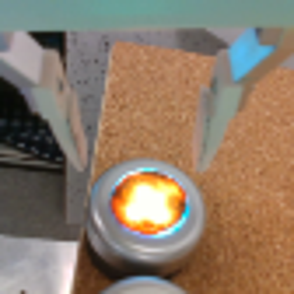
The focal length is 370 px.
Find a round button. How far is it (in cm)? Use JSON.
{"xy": [148, 204], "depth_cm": 20.1}
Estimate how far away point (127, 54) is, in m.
0.36
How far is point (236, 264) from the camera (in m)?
0.23
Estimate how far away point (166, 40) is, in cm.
100.6
